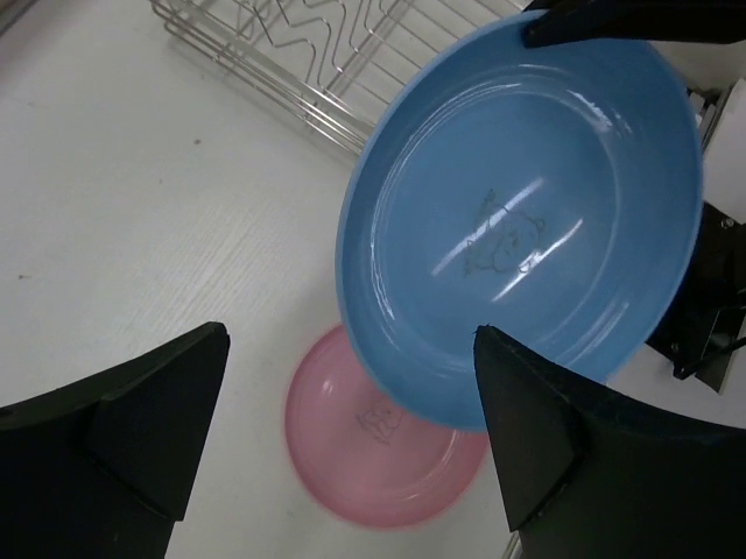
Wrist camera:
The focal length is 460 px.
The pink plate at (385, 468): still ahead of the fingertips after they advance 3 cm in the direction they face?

yes

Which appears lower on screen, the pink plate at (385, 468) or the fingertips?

the pink plate at (385, 468)

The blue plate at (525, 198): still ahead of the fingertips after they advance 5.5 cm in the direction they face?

yes

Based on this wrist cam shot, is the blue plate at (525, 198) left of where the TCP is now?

no

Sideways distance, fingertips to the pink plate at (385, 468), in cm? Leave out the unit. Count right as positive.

+2.5

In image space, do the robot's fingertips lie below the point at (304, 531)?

no

